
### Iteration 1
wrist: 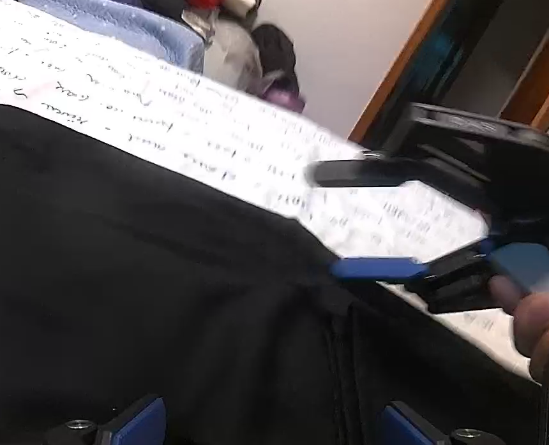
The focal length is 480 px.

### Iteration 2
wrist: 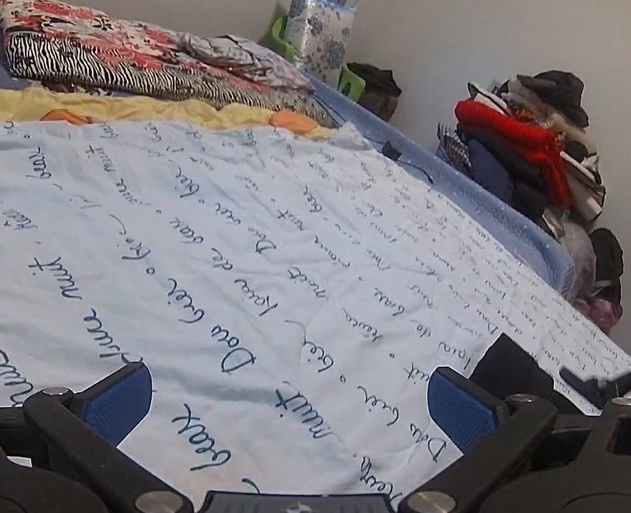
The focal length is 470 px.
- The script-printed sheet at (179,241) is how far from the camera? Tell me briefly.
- It's about 360 mm away.
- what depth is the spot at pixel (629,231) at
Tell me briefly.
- 2292 mm, roughly.
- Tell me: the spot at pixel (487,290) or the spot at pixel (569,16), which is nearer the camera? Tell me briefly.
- The spot at pixel (487,290) is closer to the camera.
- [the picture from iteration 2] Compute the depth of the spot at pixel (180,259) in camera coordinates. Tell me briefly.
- The camera is 342 mm from the spot at pixel (180,259).
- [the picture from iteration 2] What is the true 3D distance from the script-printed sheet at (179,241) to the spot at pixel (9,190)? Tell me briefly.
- That's roughly 147 mm.
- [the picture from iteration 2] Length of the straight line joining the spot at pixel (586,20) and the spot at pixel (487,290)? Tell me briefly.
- The distance is about 2618 mm.
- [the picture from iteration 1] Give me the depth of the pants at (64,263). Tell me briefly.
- Looks like 180 mm.
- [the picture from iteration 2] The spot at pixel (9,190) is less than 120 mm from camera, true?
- No
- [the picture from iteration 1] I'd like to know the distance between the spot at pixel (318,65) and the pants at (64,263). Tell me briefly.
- They're about 2619 mm apart.
